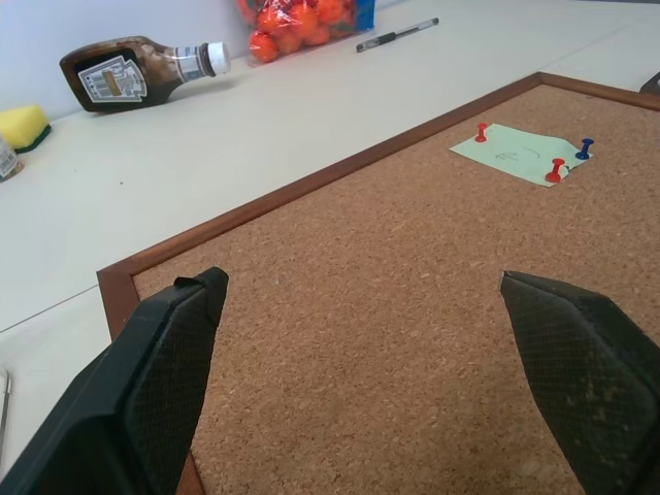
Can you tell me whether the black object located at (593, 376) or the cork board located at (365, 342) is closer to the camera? the black object
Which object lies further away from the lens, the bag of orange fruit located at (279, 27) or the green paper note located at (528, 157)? the bag of orange fruit
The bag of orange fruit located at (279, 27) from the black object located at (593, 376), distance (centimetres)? approximately 60.8 cm
